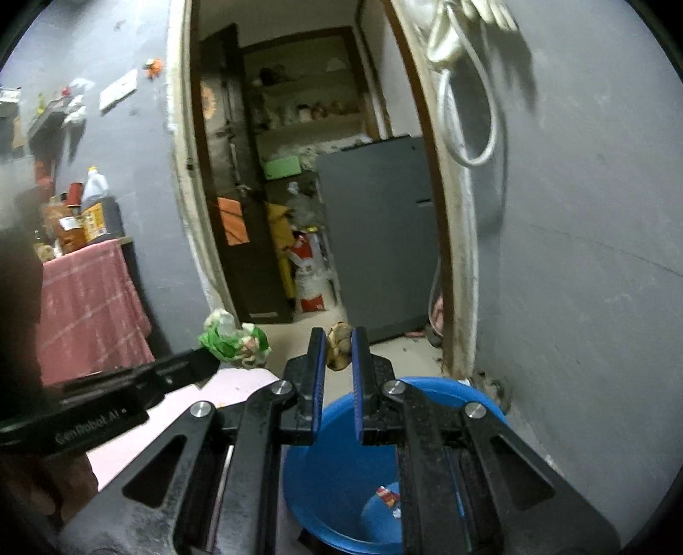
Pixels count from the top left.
what is distance of the surface at (157,203) to the camera
(Unit: centimetres) Reply in plain English. Close to 58.6 cm.
Camera-to-surface at (418,147) range, in centimetres? Reply in plain English. Its depth is about 94.5 cm.
Can you tell how far the surface at (437,305) is from the camera, in centimetres? Reply in plain English. Roughly 106.4 cm from the viewpoint.
What's the 3D distance the surface at (157,203) to the surface at (418,147), in centimetres? Reply in plain English. Estimated: 95.7 cm.
From the camera's point of view, how much farther is the surface at (498,393) than the surface at (521,423), in centimetres? Reply in plain English. That's about 11.8 cm.
